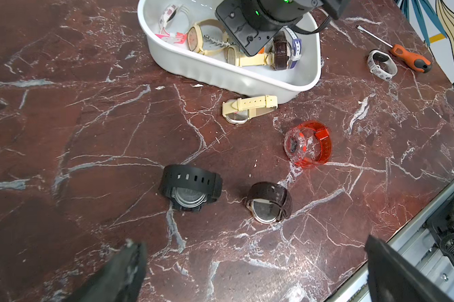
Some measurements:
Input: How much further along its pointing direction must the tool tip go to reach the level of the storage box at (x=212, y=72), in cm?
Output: I'd say 22.3 cm.
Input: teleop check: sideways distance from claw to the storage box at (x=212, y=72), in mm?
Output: About 54 mm to the left.
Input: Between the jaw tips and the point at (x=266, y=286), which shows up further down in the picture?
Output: The point at (x=266, y=286) is further down in the picture.
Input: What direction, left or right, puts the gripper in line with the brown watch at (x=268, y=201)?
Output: I'm going with right.
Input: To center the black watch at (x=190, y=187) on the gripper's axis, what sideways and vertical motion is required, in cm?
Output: To center the black watch at (x=190, y=187) on the tool axis, the gripper moves 5.9 cm to the left and 5.7 cm down.
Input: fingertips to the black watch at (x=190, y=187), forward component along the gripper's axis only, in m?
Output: The black watch at (x=190, y=187) is 0.097 m ahead.
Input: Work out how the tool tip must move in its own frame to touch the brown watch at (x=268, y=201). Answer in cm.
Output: The TCP reaches the brown watch at (x=268, y=201) after a tool-frame translation of 1.6 cm to the right, 11.0 cm down and 13.3 cm forward.
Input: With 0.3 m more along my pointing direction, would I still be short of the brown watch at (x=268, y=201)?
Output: nope
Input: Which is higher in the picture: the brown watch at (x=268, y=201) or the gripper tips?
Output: In the picture, the brown watch at (x=268, y=201) appears higher than the gripper tips.
